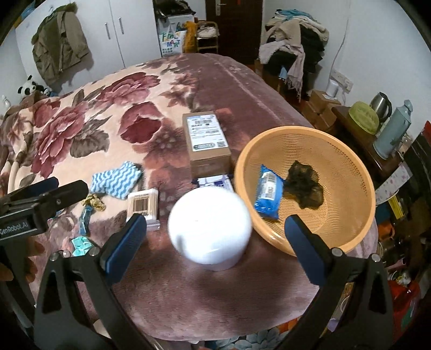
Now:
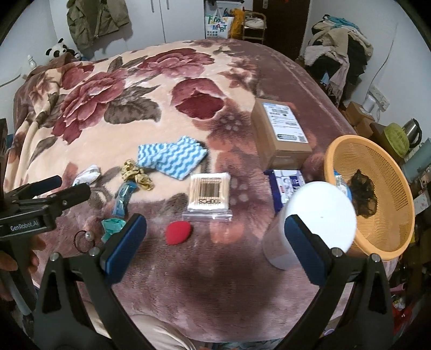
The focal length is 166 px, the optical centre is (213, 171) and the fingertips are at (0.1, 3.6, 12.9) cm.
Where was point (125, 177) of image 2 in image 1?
[83, 203]
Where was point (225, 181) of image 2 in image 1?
[152, 196]
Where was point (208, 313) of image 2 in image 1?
[152, 310]
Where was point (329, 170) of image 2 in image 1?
[238, 171]
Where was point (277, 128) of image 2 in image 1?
[195, 140]
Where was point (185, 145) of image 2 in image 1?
[124, 169]
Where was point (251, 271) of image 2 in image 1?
[180, 273]
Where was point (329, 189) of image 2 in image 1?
[213, 194]
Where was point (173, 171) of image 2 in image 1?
[116, 193]
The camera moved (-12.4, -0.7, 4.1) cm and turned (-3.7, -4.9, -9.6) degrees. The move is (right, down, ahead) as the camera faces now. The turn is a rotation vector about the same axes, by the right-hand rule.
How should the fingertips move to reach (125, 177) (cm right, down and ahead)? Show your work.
In image 1: (83, 203)
Lens distortion: too large to triangulate
Depth by eye ~ 29.8 cm
Right of the camera ~ -17.4 cm
Down from the camera ~ 1.2 cm
Offset = (right, down, depth) - fingertips = (-17.4, 1.2, 29.8) - (0.1, 3.6, 12.9) = (-17.5, -2.4, 16.9) cm
Between the fingers? no
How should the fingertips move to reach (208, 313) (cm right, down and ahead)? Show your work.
In image 1: (152, 310)
Lens distortion: too large to triangulate
Depth by eye ~ 19.1 cm
Right of the camera ~ -0.6 cm
Down from the camera ~ 22.5 cm
Offset = (right, down, depth) - fingertips = (-0.6, 22.5, 19.1) - (0.1, 3.6, 12.9) = (-0.7, 18.9, 6.2) cm
Between the fingers? no
